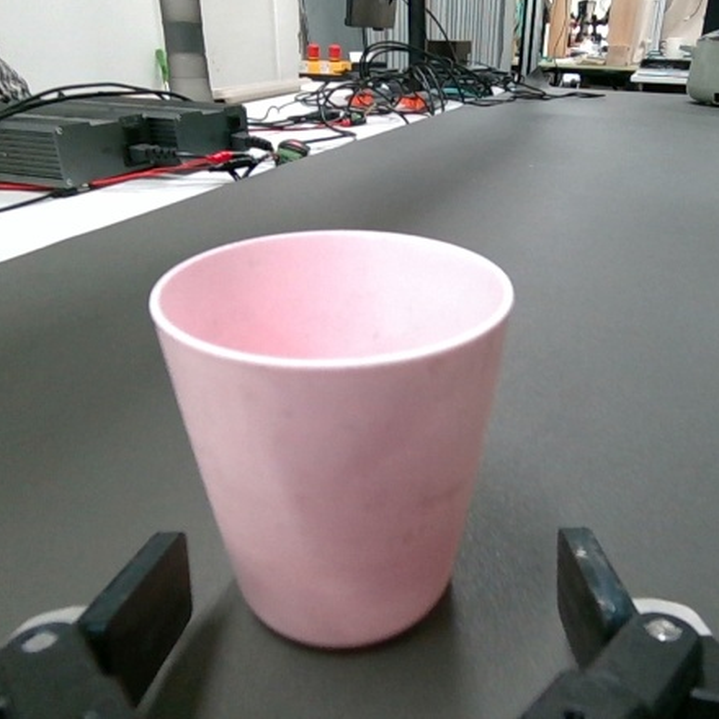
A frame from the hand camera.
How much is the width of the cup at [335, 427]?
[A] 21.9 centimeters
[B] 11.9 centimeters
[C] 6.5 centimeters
[C]
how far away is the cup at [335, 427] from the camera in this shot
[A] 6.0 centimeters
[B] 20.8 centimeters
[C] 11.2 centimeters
[C]
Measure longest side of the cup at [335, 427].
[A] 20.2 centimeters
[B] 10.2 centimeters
[B]
